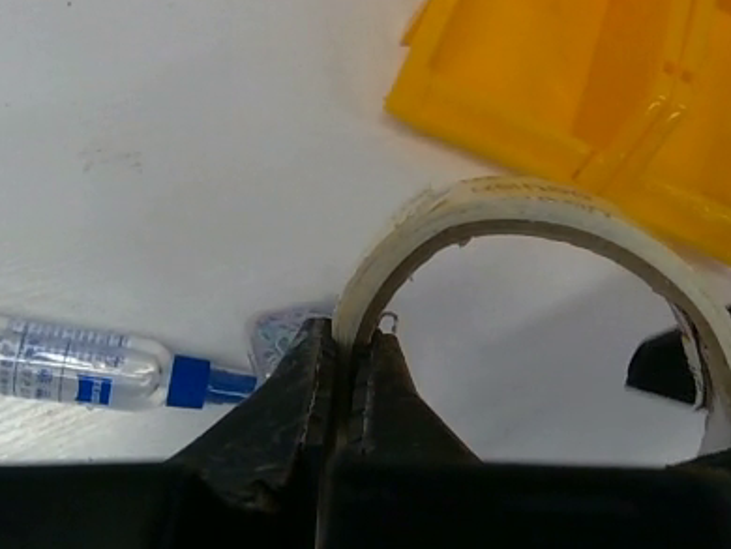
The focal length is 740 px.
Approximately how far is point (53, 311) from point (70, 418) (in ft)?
0.16

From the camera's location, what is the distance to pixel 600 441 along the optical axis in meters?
0.39

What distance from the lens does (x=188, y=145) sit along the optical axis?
0.36 m

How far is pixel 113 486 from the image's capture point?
3.5 cm

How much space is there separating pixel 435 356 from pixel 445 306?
26 millimetres

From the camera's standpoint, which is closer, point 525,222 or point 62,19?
point 525,222

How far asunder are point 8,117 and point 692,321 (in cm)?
31.1

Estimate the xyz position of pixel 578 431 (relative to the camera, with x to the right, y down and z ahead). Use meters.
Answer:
(0.112, 0.083, 0.387)

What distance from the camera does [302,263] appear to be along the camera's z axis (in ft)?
1.19

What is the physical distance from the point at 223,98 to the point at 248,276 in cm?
9.0

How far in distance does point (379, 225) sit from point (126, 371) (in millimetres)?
142

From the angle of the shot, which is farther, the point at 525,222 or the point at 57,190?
the point at 57,190

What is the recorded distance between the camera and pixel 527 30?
0.41 metres

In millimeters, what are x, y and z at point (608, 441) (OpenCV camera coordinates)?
(130, 89, 390)

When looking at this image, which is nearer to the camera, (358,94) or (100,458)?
(100,458)

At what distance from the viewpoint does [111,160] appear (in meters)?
0.35

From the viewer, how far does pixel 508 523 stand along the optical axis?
0.107ft

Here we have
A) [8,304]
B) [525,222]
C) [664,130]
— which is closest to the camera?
[525,222]

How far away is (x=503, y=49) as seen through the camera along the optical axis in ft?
1.34

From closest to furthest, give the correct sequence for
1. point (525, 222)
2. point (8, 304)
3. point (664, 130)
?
point (525, 222) < point (8, 304) < point (664, 130)

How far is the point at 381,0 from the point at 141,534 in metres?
0.39

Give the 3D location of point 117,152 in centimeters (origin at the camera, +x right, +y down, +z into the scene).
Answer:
(-11.7, -5.7, 34.8)

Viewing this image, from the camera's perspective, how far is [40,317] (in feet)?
1.08
